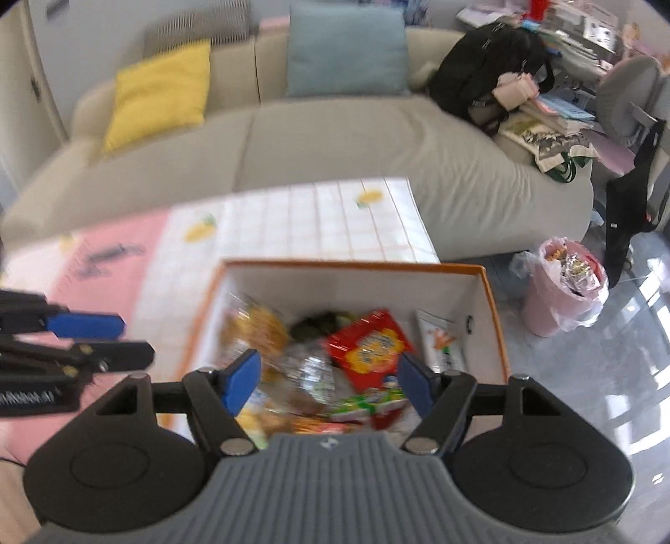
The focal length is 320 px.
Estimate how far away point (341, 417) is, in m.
0.29
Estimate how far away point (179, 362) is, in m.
0.38
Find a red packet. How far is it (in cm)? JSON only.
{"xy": [366, 350], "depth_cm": 34.2}
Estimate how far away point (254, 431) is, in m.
0.27
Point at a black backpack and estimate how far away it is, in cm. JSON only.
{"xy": [492, 50], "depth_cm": 65.0}
